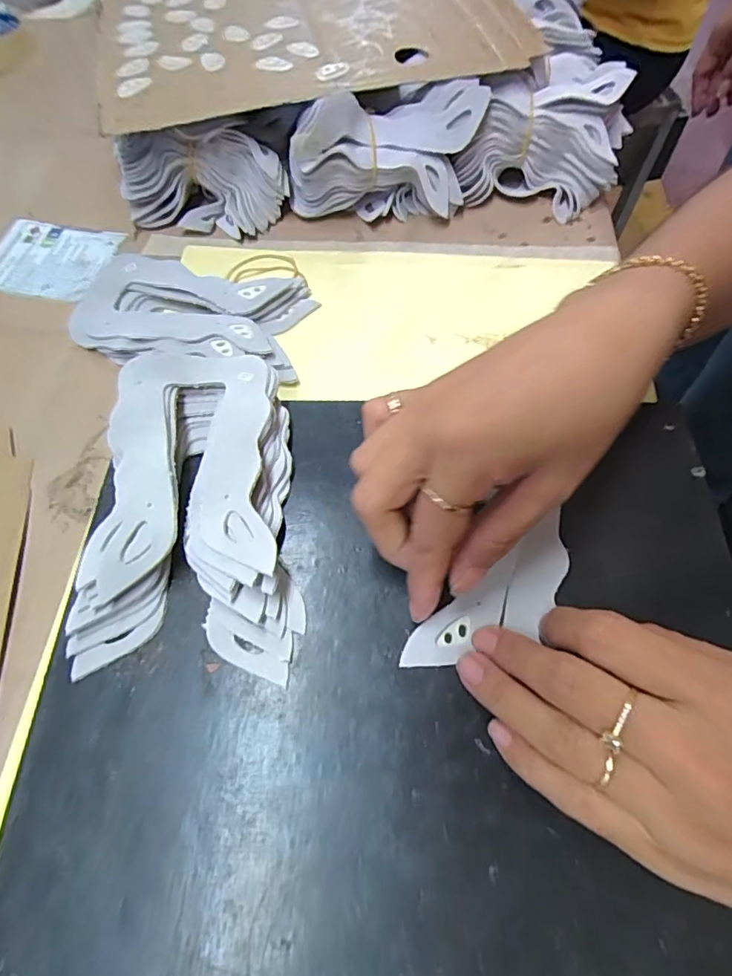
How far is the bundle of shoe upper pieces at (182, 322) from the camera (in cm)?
33.7
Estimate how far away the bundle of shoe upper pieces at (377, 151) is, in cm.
37.8
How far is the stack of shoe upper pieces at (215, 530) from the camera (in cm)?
24.4
